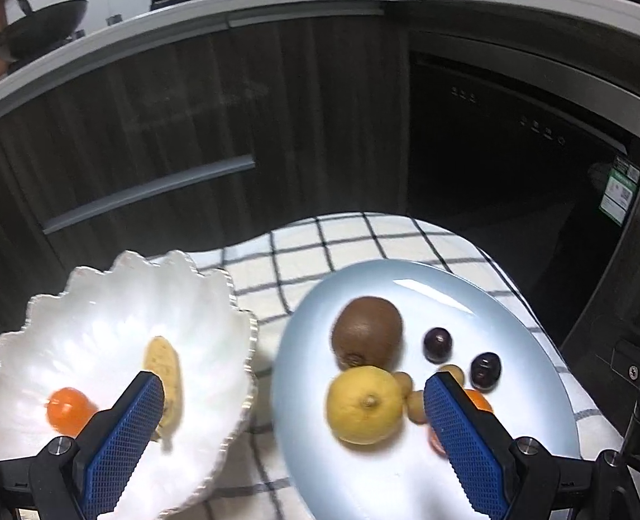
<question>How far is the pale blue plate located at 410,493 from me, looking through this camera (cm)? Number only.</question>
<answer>19.5</answer>
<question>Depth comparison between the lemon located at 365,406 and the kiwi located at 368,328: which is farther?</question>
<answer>kiwi</answer>
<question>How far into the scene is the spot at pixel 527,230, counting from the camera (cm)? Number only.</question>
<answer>54.7</answer>
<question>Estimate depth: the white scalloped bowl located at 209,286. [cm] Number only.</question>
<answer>30.0</answer>
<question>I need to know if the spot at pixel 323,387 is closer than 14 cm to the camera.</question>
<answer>No</answer>
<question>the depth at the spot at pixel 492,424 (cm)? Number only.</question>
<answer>7.6</answer>
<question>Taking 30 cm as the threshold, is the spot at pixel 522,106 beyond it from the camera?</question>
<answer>Yes</answer>
